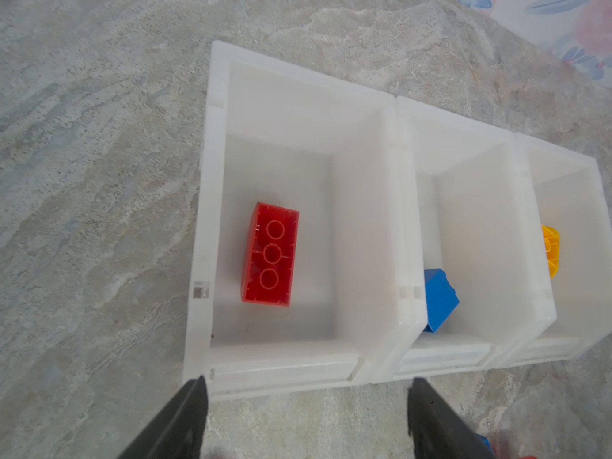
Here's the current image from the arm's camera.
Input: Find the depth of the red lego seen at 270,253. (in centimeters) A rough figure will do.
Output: 21
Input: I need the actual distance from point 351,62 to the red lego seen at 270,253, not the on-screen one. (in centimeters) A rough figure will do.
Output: 21
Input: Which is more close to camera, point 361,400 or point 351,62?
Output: point 361,400
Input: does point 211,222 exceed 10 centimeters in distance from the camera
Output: yes
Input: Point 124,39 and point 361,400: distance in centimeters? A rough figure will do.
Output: 31
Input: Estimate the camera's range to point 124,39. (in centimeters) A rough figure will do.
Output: 22
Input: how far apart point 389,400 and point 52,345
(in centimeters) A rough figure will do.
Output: 24
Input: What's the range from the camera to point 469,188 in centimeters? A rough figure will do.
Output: 27
